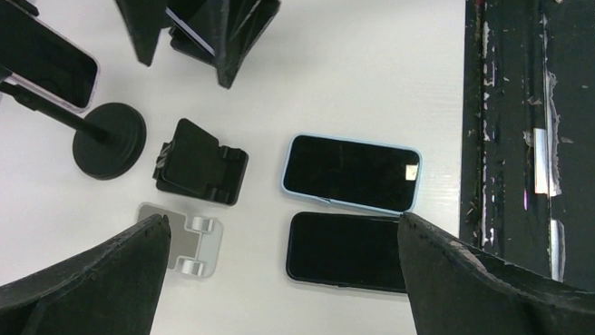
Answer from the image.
Which side of the photo is the round-based pole stand at (106, 156) not on, right or left?
Options: left | right
Answer: right
To slide the small black stand at (199, 165) away from the centre of the photo, which side of it should you push on, left or right?
Options: right | left
Answer: right
Swinging the camera left or right would put the small black stand at (199, 165) farther from the centre of view. Which is it?
Options: left | right
Answer: right
